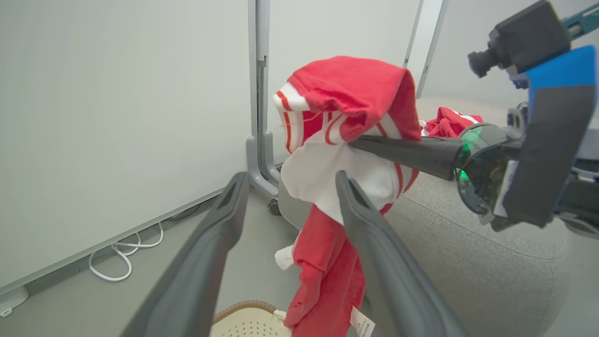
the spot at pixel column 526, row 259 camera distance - 29 cm
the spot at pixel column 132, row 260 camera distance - 61 cm
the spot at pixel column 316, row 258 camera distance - 20 cm
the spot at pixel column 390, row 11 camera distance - 111 cm
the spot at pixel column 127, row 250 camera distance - 64 cm
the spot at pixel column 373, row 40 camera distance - 111 cm
